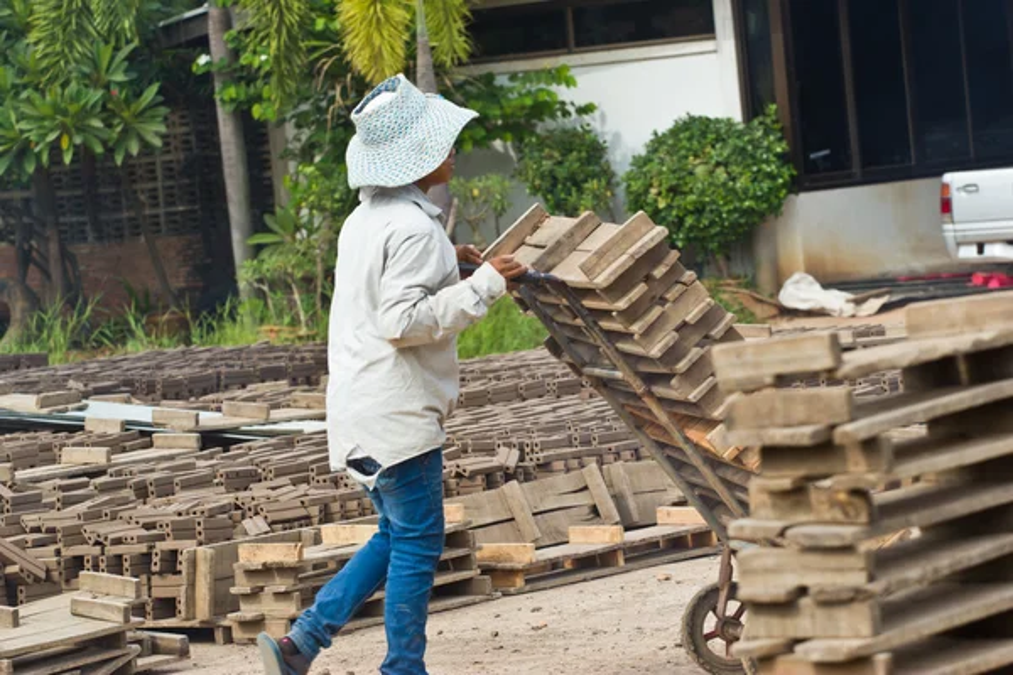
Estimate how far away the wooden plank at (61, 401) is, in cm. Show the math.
Opposite edges: (35, 402), (81, 395)
Physical size ≈ 35.2 cm
Apparent size = √((81 − 35)² + (402 − 395)²) = 47 px
Focal length ≈ 1750 px
Depth = focal length × physical size ÷ apparent size = 1750 × 35.2 ÷ 47 = 1310.6 cm
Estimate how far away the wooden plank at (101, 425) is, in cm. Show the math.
Opposite edges: (84, 424), (124, 427)
Physical size ≈ 27.2 cm
Apparent size = √((124 − 84)² + (427 − 424)²) = 40 px
Depth = focal length × physical size ÷ apparent size = 1750 × 27.2 ÷ 40 = 1190.0 cm
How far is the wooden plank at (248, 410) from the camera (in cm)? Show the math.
Opposite edges: (221, 408), (270, 412)
Physical size ≈ 34.2 cm
Apparent size = √((270 − 221)² + (412 − 408)²) = 49 px
Depth = focal length × physical size ÷ apparent size = 1750 × 34.2 ÷ 49 = 1221.4 cm
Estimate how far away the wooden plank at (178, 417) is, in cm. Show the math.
Opposite edges: (151, 416), (199, 421)
Physical size ≈ 32.9 cm
Apparent size = √((199 − 151)² + (421 − 416)²) = 48 px
Depth = focal length × physical size ÷ apparent size = 1750 × 32.9 ÷ 48 = 1199.5 cm
